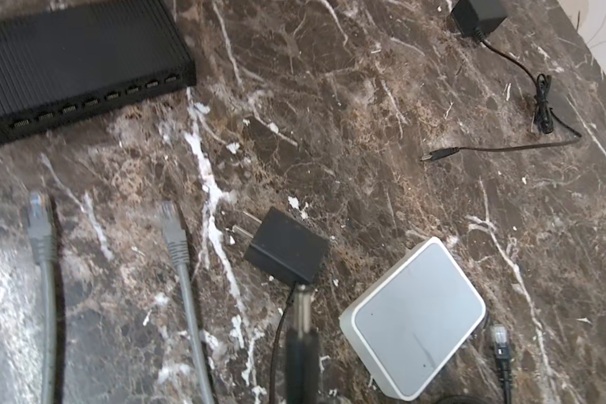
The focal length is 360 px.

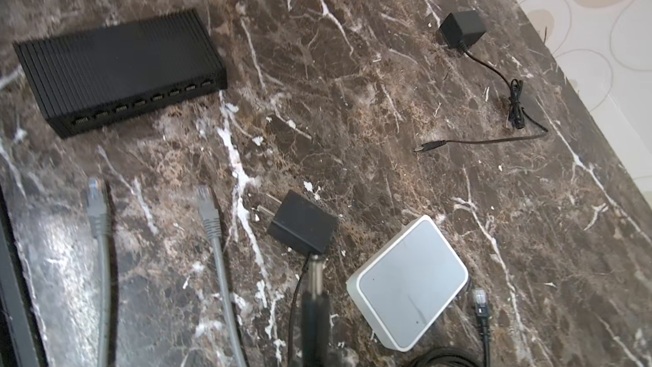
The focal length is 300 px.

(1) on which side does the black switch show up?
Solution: left
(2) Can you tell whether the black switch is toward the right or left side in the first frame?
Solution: left
